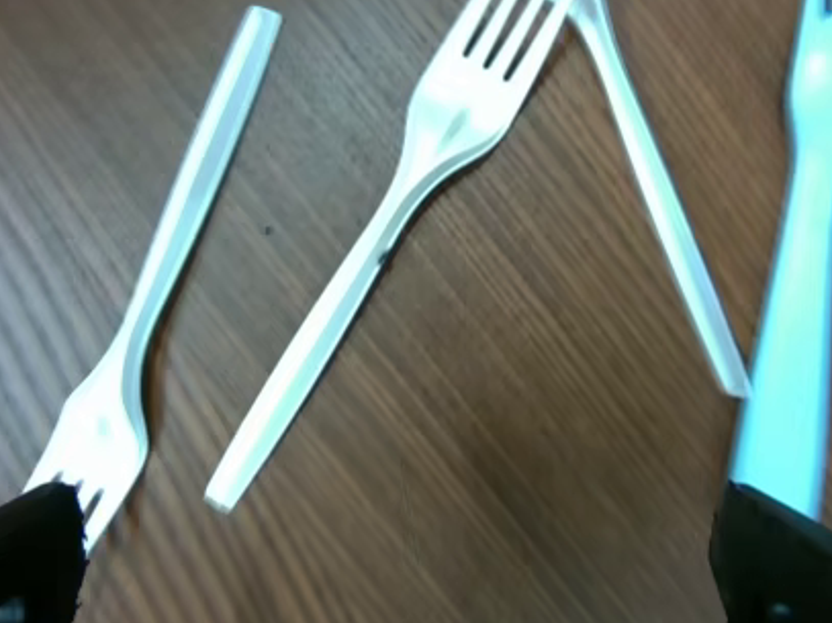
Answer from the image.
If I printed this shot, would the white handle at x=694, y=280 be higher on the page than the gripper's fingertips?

yes

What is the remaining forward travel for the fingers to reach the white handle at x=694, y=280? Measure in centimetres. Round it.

9

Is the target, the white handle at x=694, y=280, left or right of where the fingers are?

right

